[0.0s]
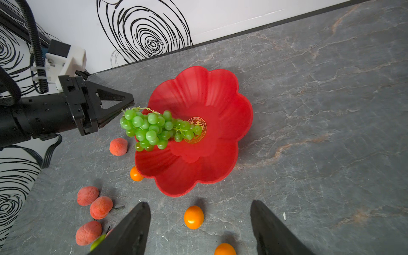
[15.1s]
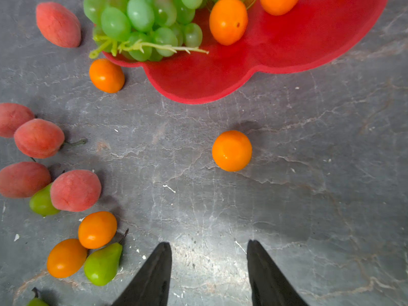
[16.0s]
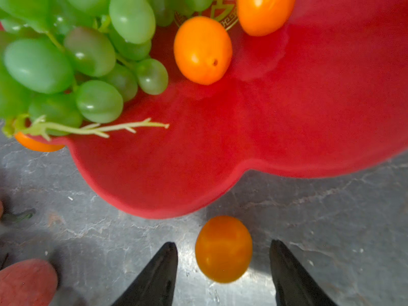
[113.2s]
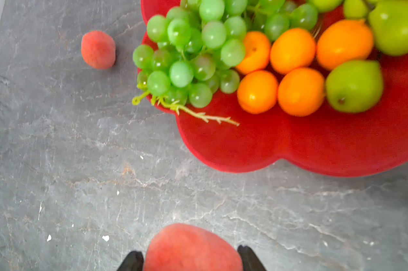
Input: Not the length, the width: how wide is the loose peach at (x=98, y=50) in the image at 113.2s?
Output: About 4.0 centimetres.
